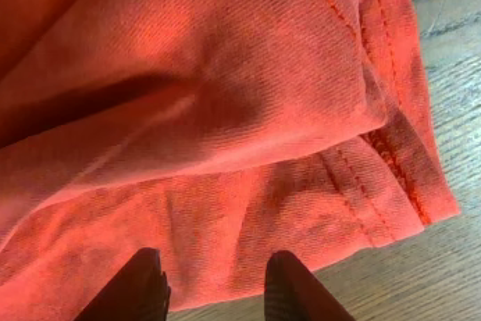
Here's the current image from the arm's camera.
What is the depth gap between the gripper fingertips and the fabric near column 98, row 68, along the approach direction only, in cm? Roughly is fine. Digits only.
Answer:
4
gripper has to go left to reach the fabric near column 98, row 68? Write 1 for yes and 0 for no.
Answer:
1
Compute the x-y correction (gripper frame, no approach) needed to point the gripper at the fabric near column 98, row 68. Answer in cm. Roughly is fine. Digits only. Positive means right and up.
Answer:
[-3, 3]
